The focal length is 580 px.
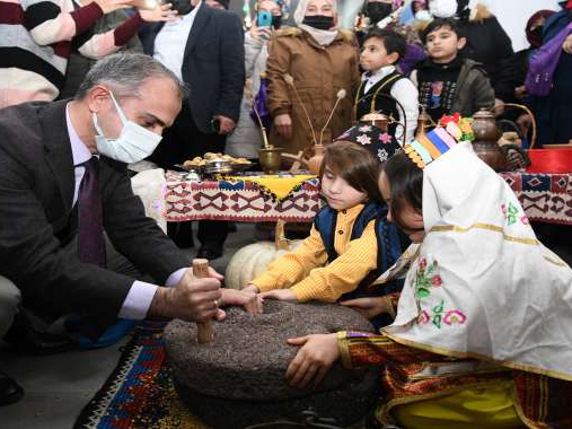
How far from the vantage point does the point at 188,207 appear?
12.0 ft

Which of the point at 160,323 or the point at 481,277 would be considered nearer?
the point at 481,277

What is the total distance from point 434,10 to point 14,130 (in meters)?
4.80

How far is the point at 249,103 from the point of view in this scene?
538 cm

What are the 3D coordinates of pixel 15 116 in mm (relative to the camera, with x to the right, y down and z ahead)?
(-1011, -365, 2115)

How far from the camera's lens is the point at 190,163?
3.85m

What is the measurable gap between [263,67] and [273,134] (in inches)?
35.3

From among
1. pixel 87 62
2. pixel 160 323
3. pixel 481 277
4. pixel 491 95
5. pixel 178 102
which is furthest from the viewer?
pixel 491 95

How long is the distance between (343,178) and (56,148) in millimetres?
1222

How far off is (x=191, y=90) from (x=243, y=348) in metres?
3.24

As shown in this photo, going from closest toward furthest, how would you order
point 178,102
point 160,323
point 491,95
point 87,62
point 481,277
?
point 481,277 → point 178,102 → point 160,323 → point 87,62 → point 491,95

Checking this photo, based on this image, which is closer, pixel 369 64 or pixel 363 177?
pixel 363 177

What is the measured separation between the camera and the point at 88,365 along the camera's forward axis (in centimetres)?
261

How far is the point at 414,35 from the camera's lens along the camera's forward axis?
5833 millimetres

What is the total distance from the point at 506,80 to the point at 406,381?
4531mm

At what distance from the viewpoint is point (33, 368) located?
2.55 m

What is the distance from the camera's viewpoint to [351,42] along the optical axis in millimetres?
5044

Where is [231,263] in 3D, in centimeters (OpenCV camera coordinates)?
(-34, 31, 360)

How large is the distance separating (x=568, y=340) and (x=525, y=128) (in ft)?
13.8

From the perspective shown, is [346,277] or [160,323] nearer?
[346,277]

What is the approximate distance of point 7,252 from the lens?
6.22 ft

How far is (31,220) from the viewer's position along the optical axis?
76.4 inches

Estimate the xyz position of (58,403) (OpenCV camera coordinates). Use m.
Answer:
(-0.89, 0.74, 2.22)
